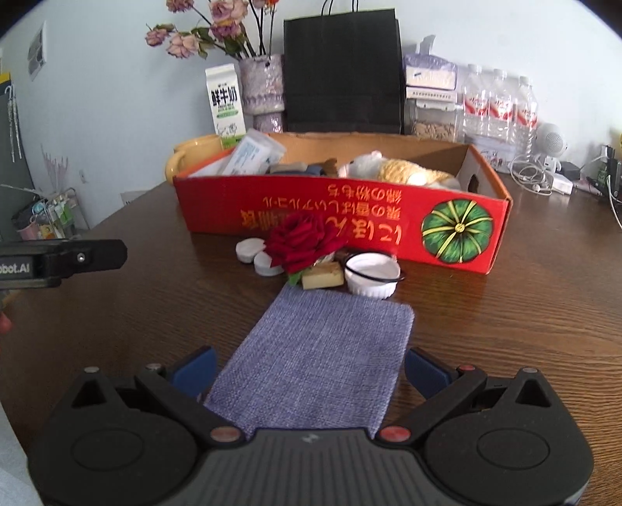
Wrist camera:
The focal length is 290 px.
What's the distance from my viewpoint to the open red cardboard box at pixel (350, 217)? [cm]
Looks like 23.5 cm.
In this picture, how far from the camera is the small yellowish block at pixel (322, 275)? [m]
The camera is 0.209 m from the small yellowish block at pixel (322, 275).
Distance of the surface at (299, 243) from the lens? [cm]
The depth is 20.1 cm.
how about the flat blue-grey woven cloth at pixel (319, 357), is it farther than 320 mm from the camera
No.
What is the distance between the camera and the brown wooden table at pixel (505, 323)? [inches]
Maybe 6.9 in.
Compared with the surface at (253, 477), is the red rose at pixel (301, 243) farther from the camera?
Yes.
